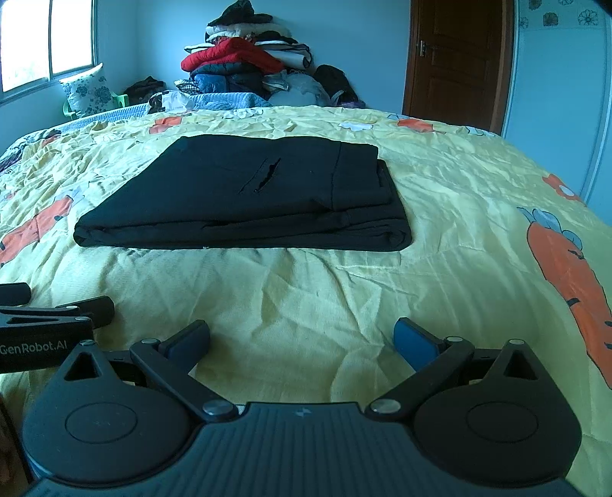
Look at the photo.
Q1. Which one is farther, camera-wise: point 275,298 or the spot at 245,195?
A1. the spot at 245,195

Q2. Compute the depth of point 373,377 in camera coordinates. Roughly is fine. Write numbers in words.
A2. five inches

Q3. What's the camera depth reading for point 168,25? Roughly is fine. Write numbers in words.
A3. seventy-seven inches

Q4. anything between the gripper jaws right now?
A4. Nothing, they're open and empty.

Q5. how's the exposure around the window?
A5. The window is blown out to white while the rest of the room is readable.

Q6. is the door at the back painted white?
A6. No, it's brown.

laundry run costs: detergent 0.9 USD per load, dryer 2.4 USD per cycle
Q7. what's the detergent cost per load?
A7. Detergent costs 0.9 USD per load.

